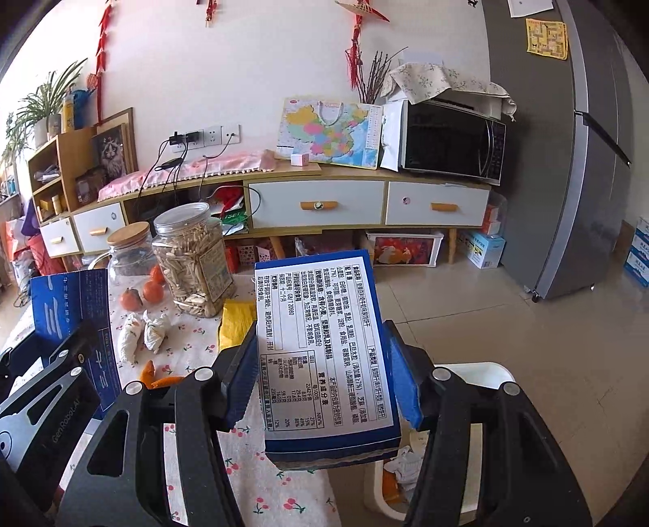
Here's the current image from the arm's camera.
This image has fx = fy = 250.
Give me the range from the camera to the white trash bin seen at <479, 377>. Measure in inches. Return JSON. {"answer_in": 12.4}
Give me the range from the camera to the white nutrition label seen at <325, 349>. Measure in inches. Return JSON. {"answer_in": 4.0}
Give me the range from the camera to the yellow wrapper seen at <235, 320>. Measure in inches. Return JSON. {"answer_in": 12.0}
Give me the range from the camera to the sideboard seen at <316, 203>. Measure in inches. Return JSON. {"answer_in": 33.6}
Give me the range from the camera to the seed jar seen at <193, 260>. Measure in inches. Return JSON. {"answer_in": 11.7}
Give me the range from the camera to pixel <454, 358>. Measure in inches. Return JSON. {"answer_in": 25.0}
